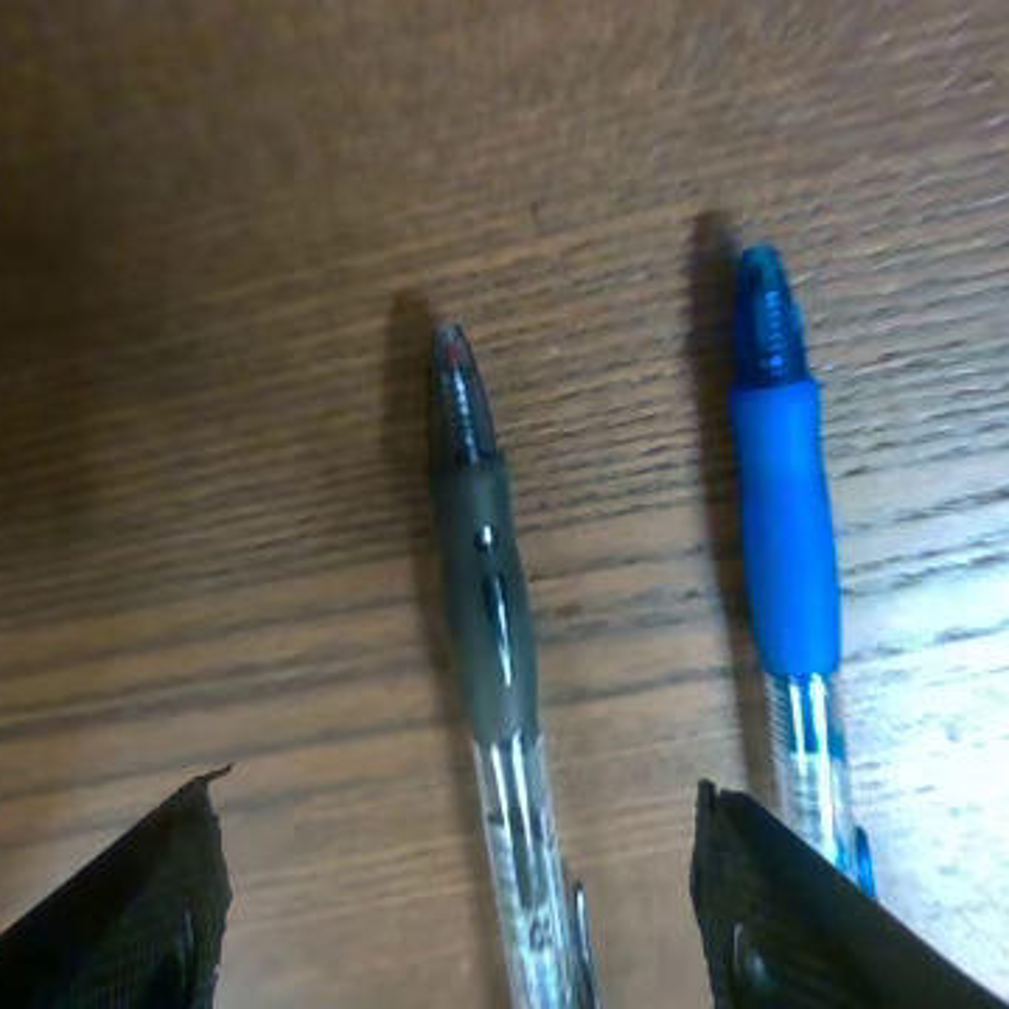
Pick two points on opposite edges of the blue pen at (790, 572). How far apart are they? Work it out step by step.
True span ≈ 1.2 cm
Opposite edges: (745, 577), (837, 567)
Apparent span = sqrt((837 - 745)^2 + (577 - 567)^2) = 93 px
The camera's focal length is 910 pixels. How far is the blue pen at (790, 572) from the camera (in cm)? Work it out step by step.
Distance from the camera = focal length * true span / apparent span = 910 * 1.2 / 93 = 11.7 cm
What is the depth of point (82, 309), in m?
0.121
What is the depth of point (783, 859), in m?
0.075
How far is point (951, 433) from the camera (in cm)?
12.5
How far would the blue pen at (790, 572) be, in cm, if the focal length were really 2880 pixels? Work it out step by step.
Distance from the camera = focal length * true span / apparent span = 2880 * 1.2 / 93 = 37.2 cm
